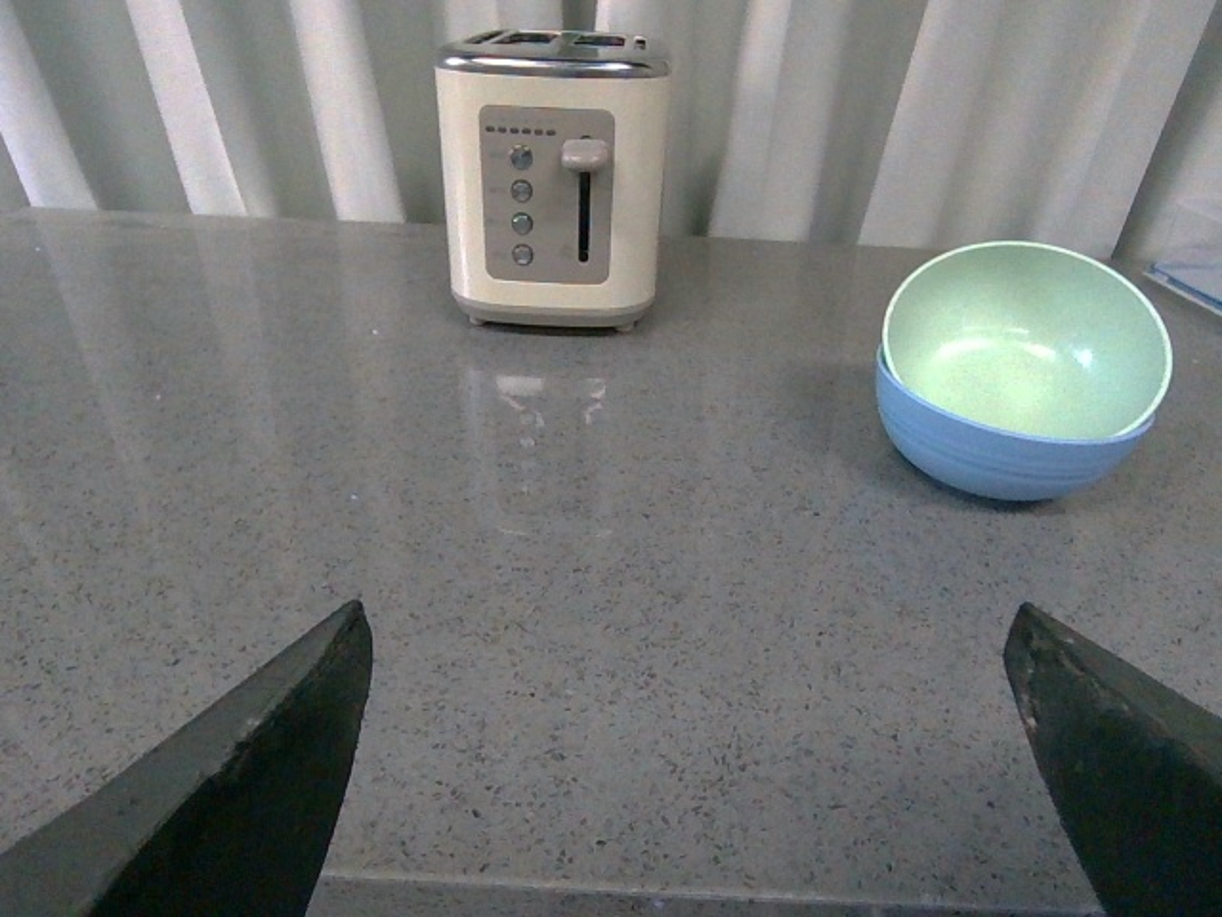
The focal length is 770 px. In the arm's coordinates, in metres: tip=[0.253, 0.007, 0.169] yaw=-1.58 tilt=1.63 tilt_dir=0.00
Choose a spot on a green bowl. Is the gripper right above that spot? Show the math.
Green bowl: at (1024, 339)
Going straight down, the gripper lands: below the image
Gap right in the image ≈ 0.224 m
Gap up in the image ≈ 0.330 m
Image right, in the arm's axes = (cos(yaw), sin(yaw)) = (cos(-1.58), sin(-1.58)) = (-0.009, -1.000)
Image up, in the arm's axes = (-sin(yaw), cos(yaw)) = (1.000, -0.009)
Move = gap right × image right + gap up × image up = 0.224 × (-0.009, -1.000) + 0.330 × (1.000, -0.009) = (0.328, -0.227) m
New position = tip + move = (0.253, 0.007) + (0.328, -0.227) = (0.581, -0.220) m
Distance to move = √(0.328² + (-0.227)²) = 0.399 m
Lined up (within 0.02 m)? 0.399 ≥ 0.02, so no
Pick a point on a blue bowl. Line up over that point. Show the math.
Blue bowl: at (1001, 442)
Going straight down, the gripper lands: below the image
Gap right in the image ≈ 0.168 m
Gap up in the image ≈ 0.227 m
Image right, in the arm's axes = (cos(yaw), sin(yaw)) = (cos(-1.58), sin(-1.58)) = (-0.009, -1.000)
Image up, in the arm's axes = (-sin(yaw), cos(yaw)) = (1.000, -0.009)
Move = gap right × image right + gap up × image up = 0.168 × (-0.009, -1.000) + 0.227 × (1.000, -0.009) = (0.225, -0.170) m
New position = tip + move = (0.253, 0.007) + (0.225, -0.170) = (0.478, -0.163) m
Distance to move = √(0.225² + (-0.170)²) = 0.282 m
Lined up already (within 0.02 m)? 0.282 ≥ 0.02, so no
